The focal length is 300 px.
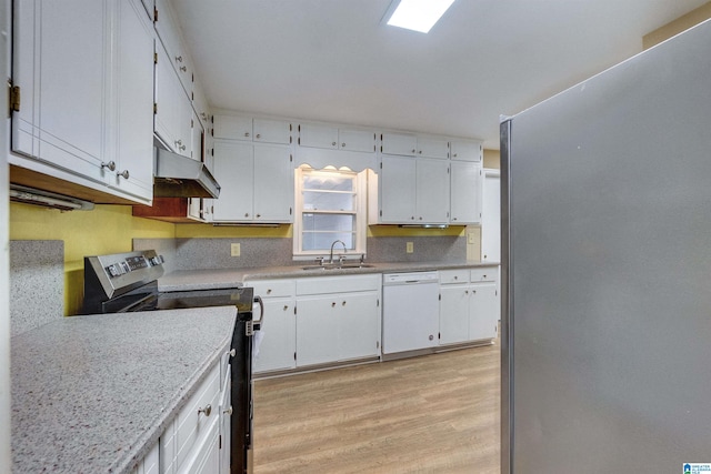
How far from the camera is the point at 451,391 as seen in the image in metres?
2.35

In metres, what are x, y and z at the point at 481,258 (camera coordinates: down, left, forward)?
(0.28, -1.69, 4.05)

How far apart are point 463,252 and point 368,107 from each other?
2.23 metres

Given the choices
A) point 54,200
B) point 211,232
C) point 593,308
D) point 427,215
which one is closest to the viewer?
point 593,308

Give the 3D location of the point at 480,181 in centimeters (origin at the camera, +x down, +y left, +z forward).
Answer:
(-67, -150, 363)

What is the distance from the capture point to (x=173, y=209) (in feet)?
6.70

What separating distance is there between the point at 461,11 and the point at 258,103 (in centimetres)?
177

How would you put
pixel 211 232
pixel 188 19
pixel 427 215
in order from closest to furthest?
pixel 188 19 < pixel 211 232 < pixel 427 215

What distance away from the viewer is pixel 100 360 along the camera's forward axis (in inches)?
30.8

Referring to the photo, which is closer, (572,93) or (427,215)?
(572,93)

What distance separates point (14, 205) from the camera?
948 millimetres

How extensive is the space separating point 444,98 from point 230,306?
232cm

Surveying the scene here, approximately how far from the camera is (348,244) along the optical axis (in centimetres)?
346

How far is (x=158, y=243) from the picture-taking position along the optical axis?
2.33m

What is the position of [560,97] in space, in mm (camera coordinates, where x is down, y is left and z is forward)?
(-375, -550, 809)

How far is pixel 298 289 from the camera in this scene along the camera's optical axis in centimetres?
264

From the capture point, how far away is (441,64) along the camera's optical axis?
2057mm

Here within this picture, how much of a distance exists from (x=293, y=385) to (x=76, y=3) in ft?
8.12

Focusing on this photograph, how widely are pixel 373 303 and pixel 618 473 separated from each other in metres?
2.26

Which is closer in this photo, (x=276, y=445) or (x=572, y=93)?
(x=572, y=93)

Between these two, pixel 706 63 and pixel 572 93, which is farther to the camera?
pixel 572 93

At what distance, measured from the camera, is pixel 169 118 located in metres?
1.53

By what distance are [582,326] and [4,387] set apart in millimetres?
1005
